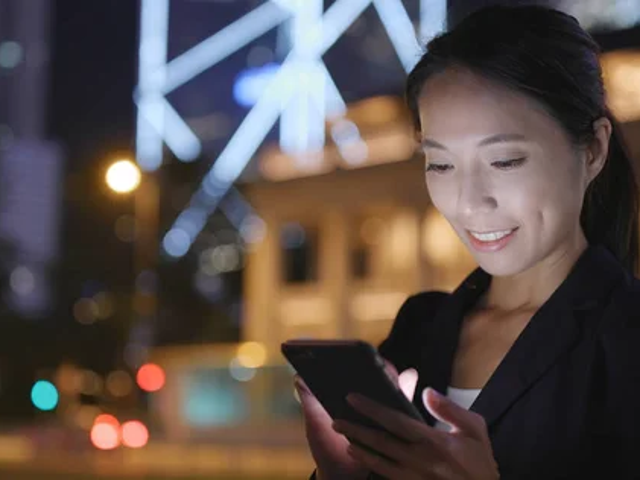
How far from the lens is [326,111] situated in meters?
47.8

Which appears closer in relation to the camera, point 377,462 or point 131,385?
point 377,462

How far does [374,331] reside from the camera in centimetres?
3994

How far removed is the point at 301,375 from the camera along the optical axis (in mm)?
2187

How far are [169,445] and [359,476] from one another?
84.4ft

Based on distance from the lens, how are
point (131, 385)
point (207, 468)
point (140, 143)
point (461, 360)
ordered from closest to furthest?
point (461, 360) < point (207, 468) < point (131, 385) < point (140, 143)

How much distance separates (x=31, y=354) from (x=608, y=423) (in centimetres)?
5621

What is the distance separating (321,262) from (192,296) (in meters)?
15.4

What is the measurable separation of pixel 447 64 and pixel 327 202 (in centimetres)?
3851

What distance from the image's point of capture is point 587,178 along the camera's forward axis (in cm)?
242

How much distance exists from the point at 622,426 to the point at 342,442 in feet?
1.84

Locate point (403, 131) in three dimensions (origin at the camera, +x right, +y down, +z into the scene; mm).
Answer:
(2776, -3608, 39755)

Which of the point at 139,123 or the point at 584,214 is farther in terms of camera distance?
the point at 139,123

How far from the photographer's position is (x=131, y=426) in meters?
23.1

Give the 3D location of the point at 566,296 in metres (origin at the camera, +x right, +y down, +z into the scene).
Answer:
(0.47, 0.11, 2.30)

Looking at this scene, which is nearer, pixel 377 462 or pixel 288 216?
pixel 377 462

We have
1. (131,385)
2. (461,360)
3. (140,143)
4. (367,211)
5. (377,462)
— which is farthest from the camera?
(140,143)

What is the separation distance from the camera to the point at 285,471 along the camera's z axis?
53.2 ft

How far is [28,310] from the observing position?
60.3m

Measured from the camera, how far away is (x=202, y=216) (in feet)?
186

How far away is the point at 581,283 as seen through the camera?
2317 mm

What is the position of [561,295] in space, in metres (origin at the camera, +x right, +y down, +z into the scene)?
(0.46, 0.11, 2.30)

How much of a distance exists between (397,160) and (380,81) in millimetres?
20354
